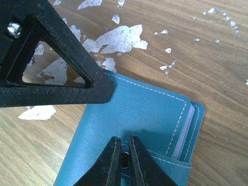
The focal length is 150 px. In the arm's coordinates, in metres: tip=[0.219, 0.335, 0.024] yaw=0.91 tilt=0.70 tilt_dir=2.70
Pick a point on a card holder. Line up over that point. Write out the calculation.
Card holder: pixel (135, 112)
Spot straight below the gripper: (125, 145)
Offset right in the picture ~ 0.006 m
Offset up in the picture ~ 0.021 m
Picture right, in the arm's axes = (cos(yaw), sin(yaw)) = (cos(0.91), sin(0.91)) = (0.614, 0.790)
Picture up, in the arm's axes = (-sin(yaw), cos(yaw)) = (-0.790, 0.614)
Move = offset right * picture right + offset up * picture up = 0.006 * (0.614, 0.790) + 0.021 * (-0.790, 0.614) = (-0.013, 0.018) m
New position = tip + move = (0.219, 0.335) + (-0.013, 0.018) = (0.206, 0.353) m
Distance to move = sqrt((-0.013)**2 + 0.018**2) = 0.022 m
Already lined up (within 0.02 m)? 0.022 >= 0.02, so no
